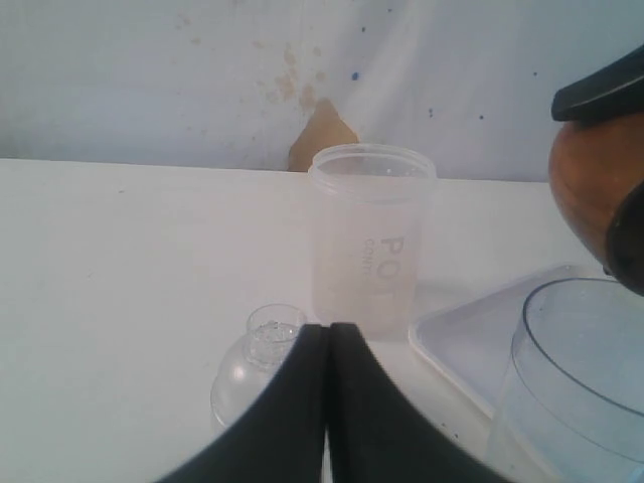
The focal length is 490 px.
Does hugging the right side of the frame give more or less clearance from the tray at <464, 341> than hugging the left side? Return JSON.
Answer:
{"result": "less"}
If the tray at <464, 341> were pushed to the right in the image, would it end up nearer the photo's centre? Return JSON.
Answer:
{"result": "no"}
